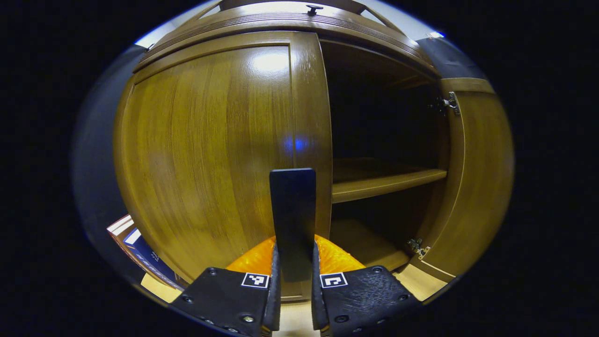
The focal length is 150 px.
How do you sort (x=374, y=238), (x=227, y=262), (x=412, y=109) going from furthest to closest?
(x=374, y=238) → (x=412, y=109) → (x=227, y=262)

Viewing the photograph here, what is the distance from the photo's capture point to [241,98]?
0.339 feet

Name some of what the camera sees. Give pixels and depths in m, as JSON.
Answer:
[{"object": "shelf", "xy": [383, 180], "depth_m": 0.159}, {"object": "dark vertical handle", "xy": [292, 215], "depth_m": 0.101}]

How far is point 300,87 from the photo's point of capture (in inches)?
4.35

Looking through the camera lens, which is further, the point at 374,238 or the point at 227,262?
the point at 374,238

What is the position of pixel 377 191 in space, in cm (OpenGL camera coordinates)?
(8.3, -2.4, -13.9)

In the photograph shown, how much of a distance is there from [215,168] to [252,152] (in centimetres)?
3.6

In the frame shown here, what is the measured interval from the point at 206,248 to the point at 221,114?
0.545 ft

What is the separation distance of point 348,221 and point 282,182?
48.9 cm

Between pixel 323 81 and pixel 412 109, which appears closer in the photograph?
pixel 323 81

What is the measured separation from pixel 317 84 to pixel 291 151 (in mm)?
75

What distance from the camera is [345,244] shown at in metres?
0.376

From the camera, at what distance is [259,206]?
0.431 feet

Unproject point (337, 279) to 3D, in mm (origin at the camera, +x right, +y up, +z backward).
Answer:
(21, -66, -58)

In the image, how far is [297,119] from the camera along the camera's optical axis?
0.117 meters

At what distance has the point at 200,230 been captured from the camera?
0.407ft

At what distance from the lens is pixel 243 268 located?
7.5 cm

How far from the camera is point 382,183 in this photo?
5.84 inches
